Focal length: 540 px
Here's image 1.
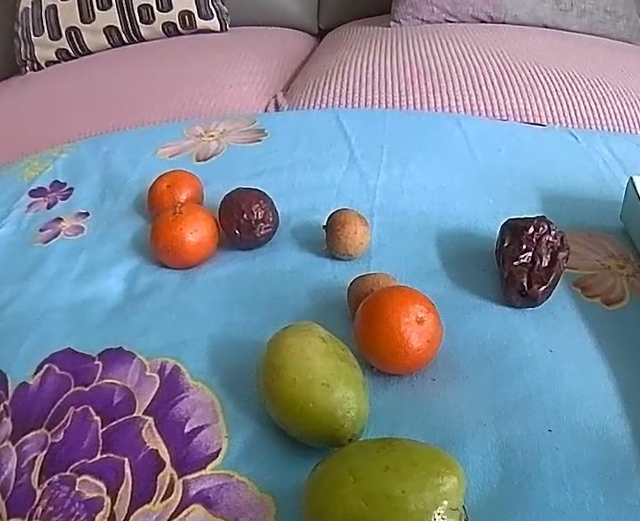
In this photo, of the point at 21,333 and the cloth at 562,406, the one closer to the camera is the cloth at 562,406.
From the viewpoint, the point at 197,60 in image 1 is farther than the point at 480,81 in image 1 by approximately 17cm.
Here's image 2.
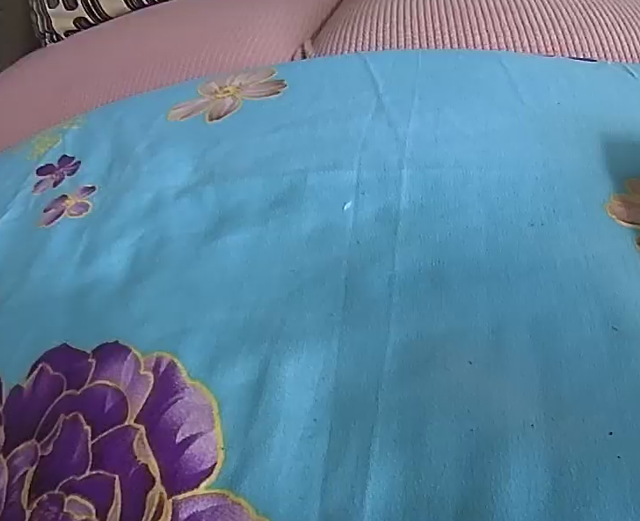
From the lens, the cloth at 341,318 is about 20cm away.
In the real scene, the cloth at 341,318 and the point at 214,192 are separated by 13cm, point to point.
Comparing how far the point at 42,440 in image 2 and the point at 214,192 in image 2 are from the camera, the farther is the point at 214,192 in image 2.
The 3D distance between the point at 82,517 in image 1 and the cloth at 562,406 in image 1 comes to 19cm.
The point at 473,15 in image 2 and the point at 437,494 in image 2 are 45cm apart.
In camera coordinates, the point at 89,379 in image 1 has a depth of 22cm.
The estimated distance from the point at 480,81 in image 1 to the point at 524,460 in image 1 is 44cm.
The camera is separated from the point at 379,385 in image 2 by 17cm.
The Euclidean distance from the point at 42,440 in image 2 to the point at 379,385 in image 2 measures 13cm.
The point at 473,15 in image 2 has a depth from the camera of 46cm.
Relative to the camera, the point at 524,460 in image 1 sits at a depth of 17cm.
